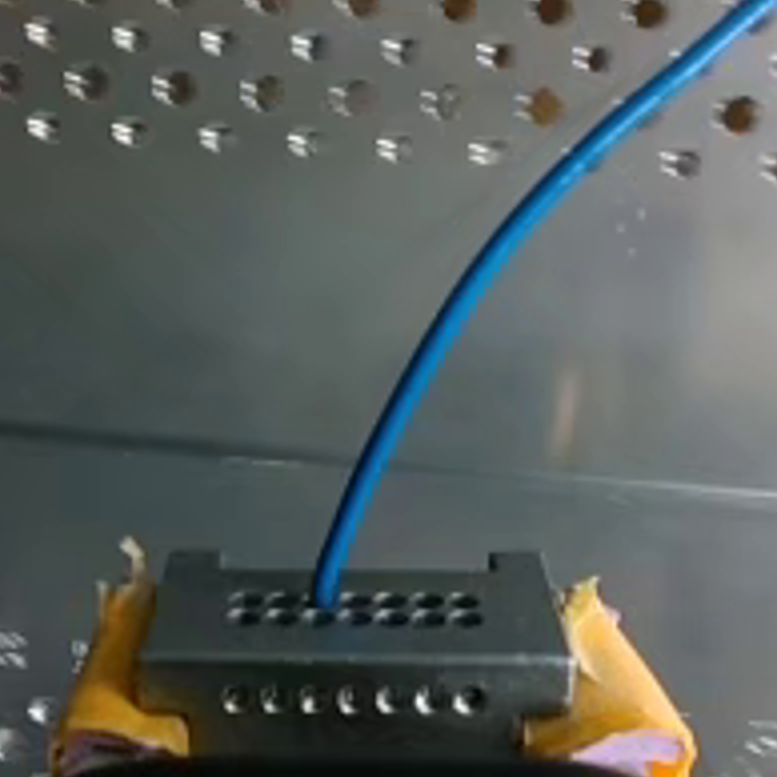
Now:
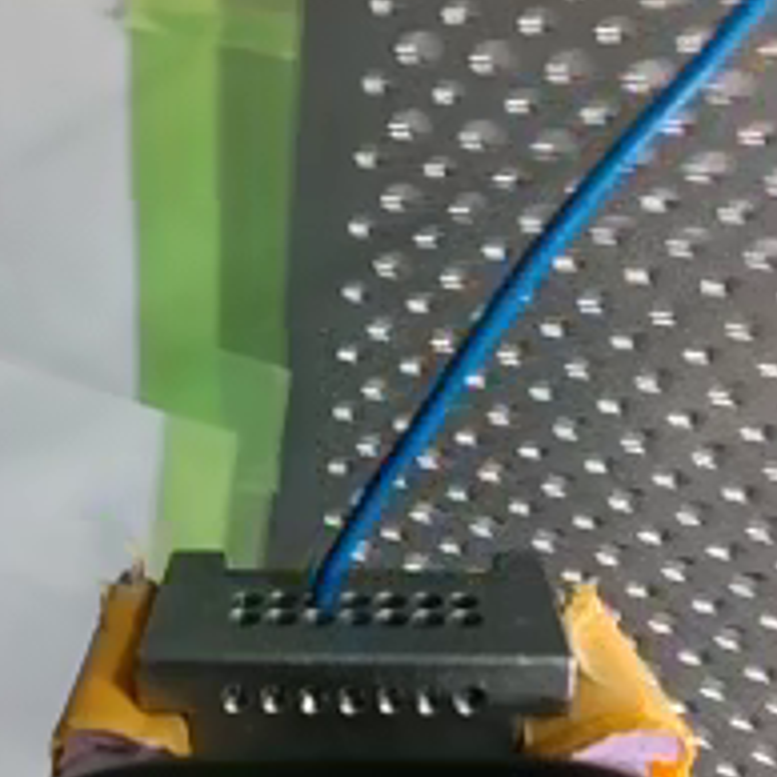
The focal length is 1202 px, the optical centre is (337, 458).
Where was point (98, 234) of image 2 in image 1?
out of view
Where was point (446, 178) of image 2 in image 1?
out of view
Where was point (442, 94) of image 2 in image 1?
out of view
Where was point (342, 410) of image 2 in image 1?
out of view
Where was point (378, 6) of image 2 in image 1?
out of view
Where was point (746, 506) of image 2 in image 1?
out of view
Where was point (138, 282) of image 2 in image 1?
out of view
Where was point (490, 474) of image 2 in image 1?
out of view
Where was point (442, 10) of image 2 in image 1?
out of view
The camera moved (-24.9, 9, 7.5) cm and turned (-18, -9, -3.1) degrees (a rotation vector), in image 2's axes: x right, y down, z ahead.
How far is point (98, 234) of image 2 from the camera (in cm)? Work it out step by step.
Same point in image 1: out of view, so can't triangulate
Estimated depth ~ 37.7 cm
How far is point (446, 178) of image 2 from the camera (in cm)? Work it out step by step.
Same point in image 1: out of view, so can't triangulate
Estimated depth ~ 33.4 cm
